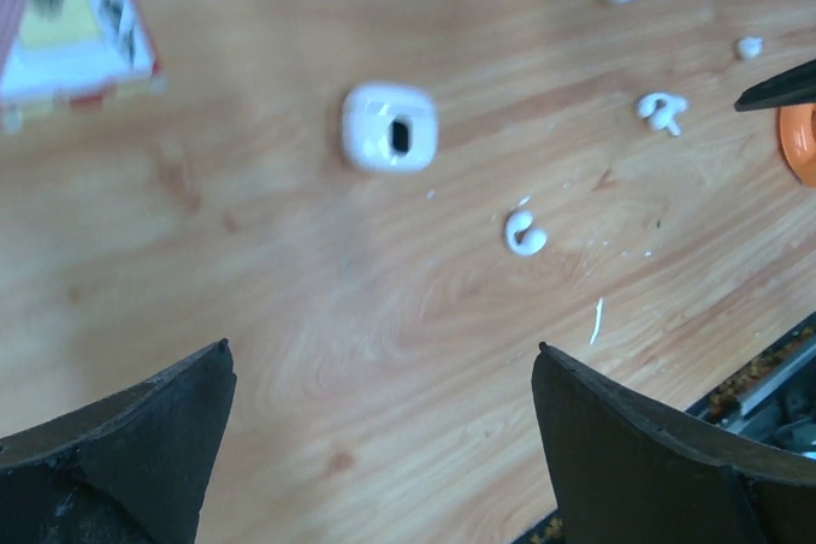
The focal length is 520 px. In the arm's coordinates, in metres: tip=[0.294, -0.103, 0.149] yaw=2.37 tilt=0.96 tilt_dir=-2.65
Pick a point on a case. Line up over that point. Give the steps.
Case: at (373, 107)
Spot straight below the gripper: (279, 326)
Offset right in the picture ~ 0.040 m
Offset up in the picture ~ 0.113 m
Picture right, in the arm's axes = (cos(yaw), sin(yaw)) = (cos(2.37), sin(2.37)) = (-0.717, 0.697)
Picture up, in the arm's axes = (-sin(yaw), cos(yaw)) = (-0.697, -0.717)
Move = offset right * picture right + offset up * picture up = 0.040 * (-0.717, 0.697) + 0.113 * (-0.697, -0.717) = (-0.107, -0.053) m
Target = tip + move = (0.294, -0.103) + (-0.107, -0.053) = (0.187, -0.156) m
Distance to move = sqrt((-0.107)**2 + (-0.053)**2) = 0.119 m
Lined up already (within 0.02 m)? 0.119 >= 0.02, so no
